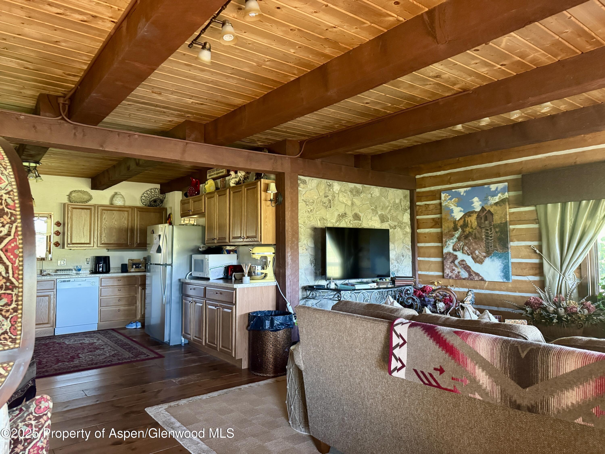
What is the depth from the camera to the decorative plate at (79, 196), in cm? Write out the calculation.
Opposite edges: (67, 195), (92, 197)
True size across the line of sight ≈ 44.4 cm
Size in the image = √((92 − 67)² + (197 − 195)²) = 25 px
Focal length ≈ 420 px
Distance = focal length × true size / size in the image = 420 × 44.4 / 25 = 745.9 cm
